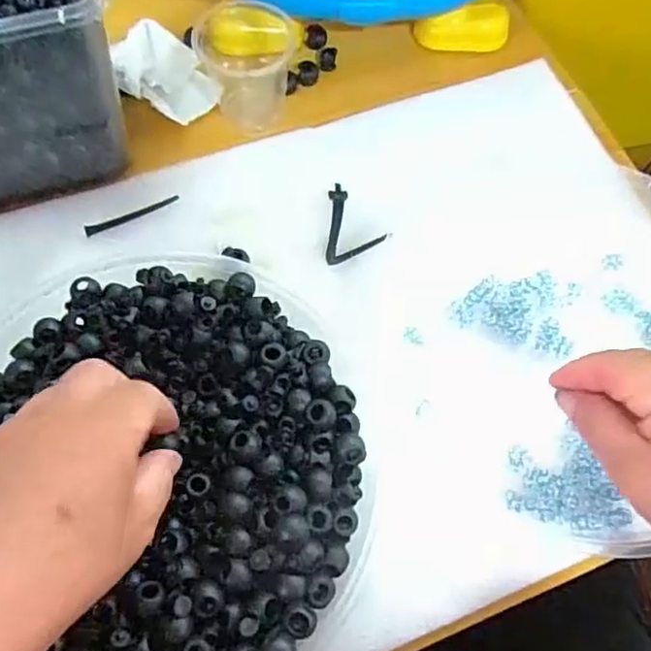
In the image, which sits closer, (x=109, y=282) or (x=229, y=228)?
(x=109, y=282)

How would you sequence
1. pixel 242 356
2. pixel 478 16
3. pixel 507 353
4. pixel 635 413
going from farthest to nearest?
pixel 478 16 → pixel 507 353 → pixel 242 356 → pixel 635 413

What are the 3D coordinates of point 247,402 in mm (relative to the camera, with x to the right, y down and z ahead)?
(-41, 40, 317)

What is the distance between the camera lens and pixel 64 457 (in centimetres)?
21.4

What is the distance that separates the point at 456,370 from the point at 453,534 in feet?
0.302

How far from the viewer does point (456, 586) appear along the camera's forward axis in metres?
0.316

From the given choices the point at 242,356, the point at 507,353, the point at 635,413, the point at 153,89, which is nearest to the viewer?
the point at 635,413

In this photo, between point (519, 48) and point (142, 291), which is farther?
point (519, 48)

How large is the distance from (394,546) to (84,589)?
16.8cm

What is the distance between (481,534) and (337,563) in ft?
0.282

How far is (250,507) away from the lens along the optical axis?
28.5 centimetres

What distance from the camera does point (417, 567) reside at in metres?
0.321

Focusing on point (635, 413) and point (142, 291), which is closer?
point (635, 413)

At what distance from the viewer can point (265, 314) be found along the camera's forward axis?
0.327 metres

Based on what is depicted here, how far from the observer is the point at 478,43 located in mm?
507

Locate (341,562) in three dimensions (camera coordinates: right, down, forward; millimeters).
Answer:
(7, 114, 290)

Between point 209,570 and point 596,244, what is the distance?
0.312 metres

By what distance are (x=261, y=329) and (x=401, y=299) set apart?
0.096m

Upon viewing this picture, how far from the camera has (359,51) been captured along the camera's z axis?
1.693 ft

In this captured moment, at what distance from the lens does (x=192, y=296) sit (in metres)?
0.324

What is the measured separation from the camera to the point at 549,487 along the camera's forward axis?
33.2cm

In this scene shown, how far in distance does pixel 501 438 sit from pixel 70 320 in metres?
0.249

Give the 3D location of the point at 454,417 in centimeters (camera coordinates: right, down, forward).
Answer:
(7.4, 5.3, 34.5)
